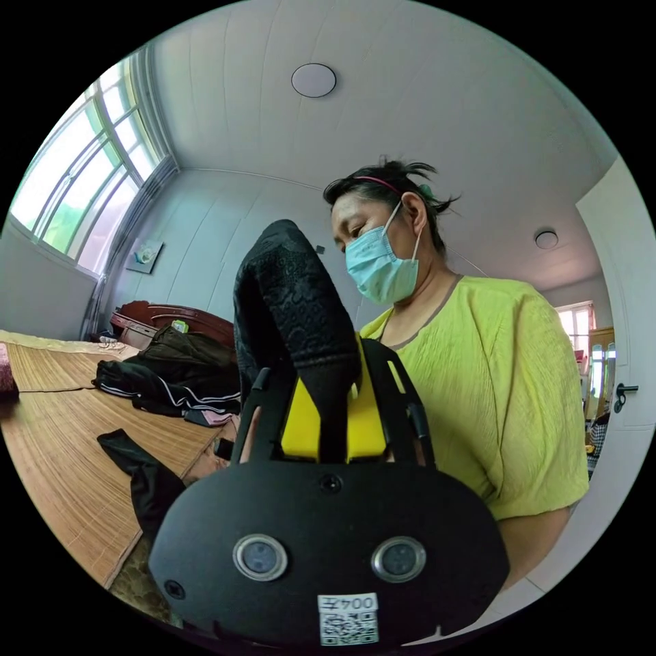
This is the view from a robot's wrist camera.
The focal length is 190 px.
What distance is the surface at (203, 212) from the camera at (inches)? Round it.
Roughly 76 inches.

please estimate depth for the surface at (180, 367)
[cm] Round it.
Roughly 93 centimetres.

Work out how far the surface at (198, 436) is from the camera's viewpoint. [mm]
Roughly 661 millimetres.

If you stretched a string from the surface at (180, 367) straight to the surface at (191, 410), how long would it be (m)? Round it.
Roughly 0.27 metres.

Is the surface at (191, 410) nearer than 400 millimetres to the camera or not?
No.

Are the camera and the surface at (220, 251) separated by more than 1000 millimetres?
Yes.

